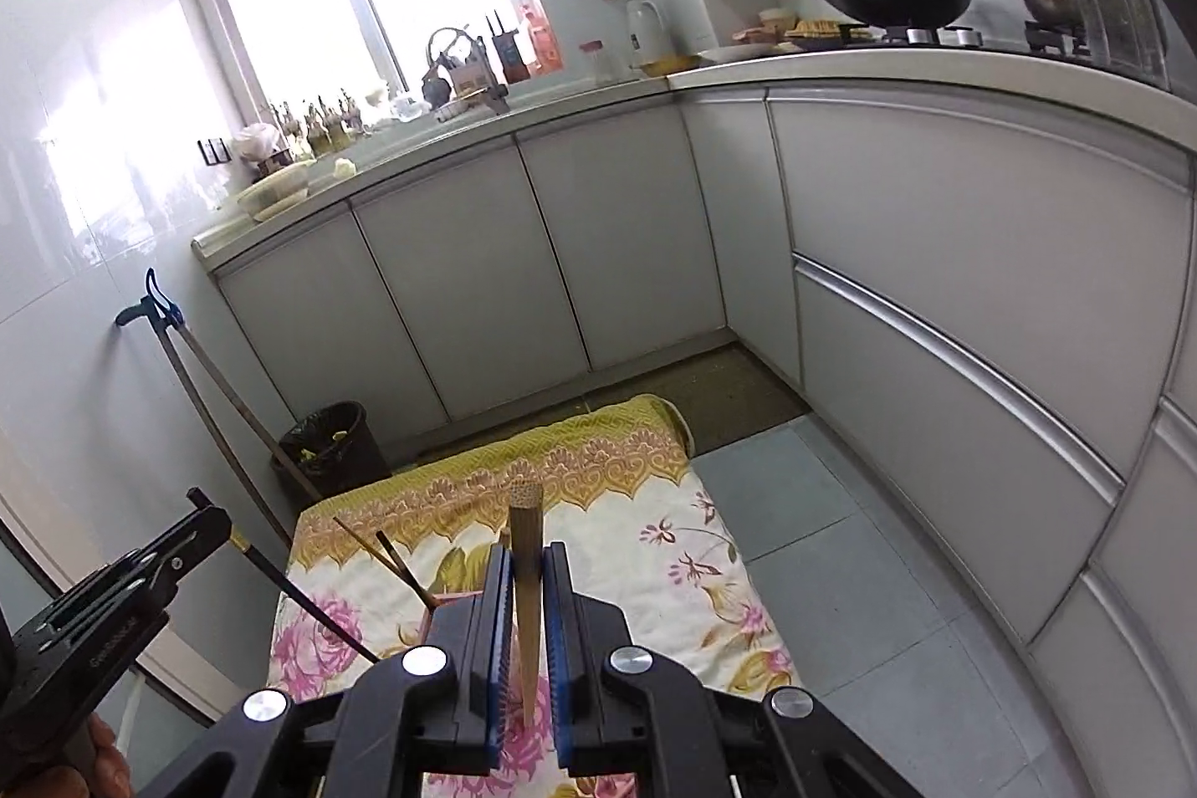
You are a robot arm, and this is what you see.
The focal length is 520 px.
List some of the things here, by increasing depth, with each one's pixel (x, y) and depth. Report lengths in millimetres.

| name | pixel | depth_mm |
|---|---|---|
| black trash bin | [335, 447] | 1050 |
| orange plastic bottle | [546, 49] | 1329 |

